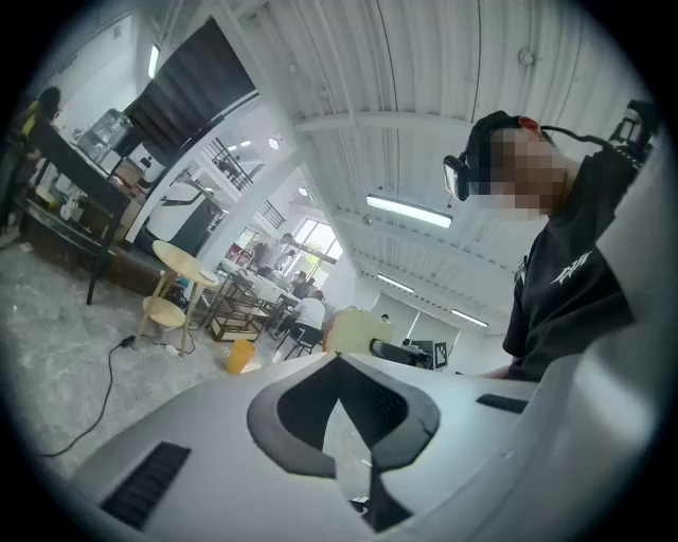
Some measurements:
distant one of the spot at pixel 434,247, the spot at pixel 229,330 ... the spot at pixel 434,247
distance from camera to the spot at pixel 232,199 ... 5.88 m
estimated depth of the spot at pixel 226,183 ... 5.28 m
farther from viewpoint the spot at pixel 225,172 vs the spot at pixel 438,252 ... the spot at pixel 225,172
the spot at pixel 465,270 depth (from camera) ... 2.67 m
